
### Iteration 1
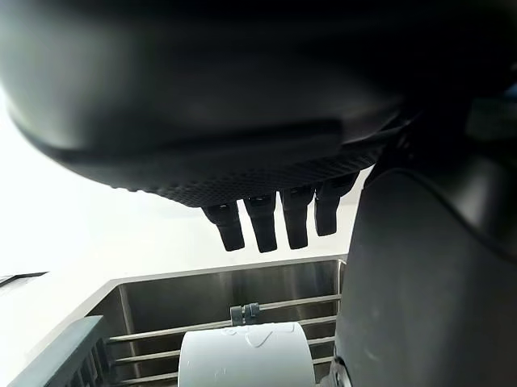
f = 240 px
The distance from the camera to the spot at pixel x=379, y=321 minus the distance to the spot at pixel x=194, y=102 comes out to twenty-four millimetres.
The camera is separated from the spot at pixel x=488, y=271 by fifty-one millimetres.
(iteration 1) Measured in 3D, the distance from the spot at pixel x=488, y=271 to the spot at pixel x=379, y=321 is thirty-six millimetres.

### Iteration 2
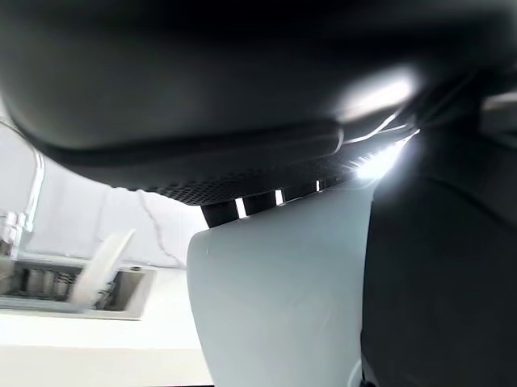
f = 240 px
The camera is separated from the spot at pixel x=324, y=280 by eighty millimetres.
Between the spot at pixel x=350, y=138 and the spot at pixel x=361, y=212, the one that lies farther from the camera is the spot at pixel x=361, y=212.
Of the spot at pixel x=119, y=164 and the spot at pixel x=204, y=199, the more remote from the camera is the spot at pixel x=204, y=199.
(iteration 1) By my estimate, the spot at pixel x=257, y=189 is eighty-six millimetres from the camera.
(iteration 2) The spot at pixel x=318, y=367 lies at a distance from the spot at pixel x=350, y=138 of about sixty-nine millimetres.
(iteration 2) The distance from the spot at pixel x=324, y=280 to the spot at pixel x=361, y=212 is twenty-eight millimetres.
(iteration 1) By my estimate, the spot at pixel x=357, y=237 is eighty-five millimetres from the camera.
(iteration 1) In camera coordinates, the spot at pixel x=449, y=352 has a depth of fifty-eight millimetres.
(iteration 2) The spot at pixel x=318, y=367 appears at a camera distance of seventy-five millimetres.
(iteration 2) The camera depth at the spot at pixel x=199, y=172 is sixty-nine millimetres.
